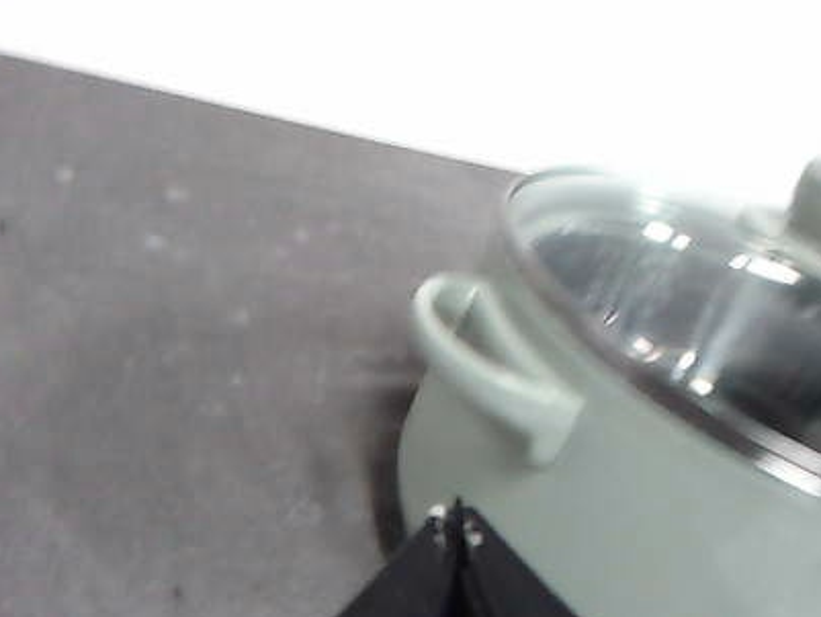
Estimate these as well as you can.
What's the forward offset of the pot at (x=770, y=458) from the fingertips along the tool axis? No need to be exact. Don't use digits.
Eleven centimetres
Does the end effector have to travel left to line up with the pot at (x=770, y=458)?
No
